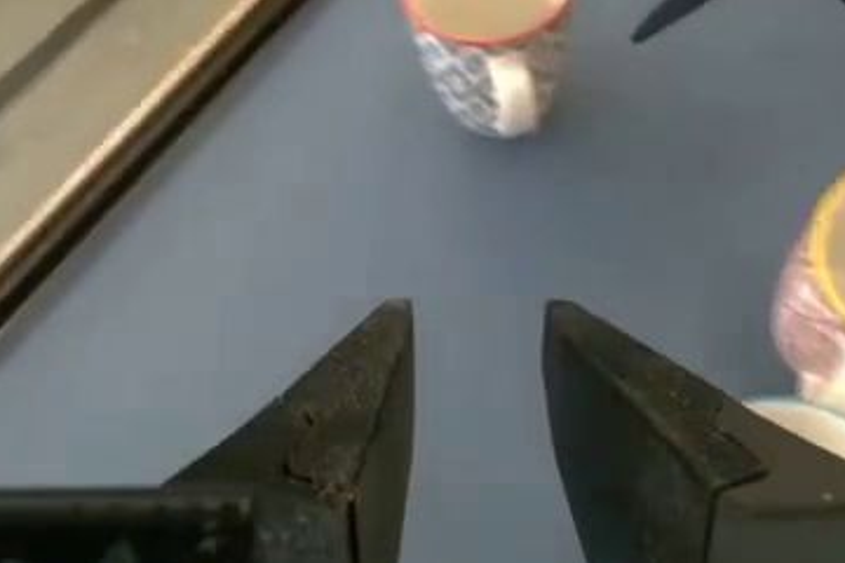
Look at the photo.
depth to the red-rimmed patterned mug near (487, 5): 37.9 centimeters
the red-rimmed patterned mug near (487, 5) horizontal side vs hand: right
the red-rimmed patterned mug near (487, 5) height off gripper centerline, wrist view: 1.7 centimeters up
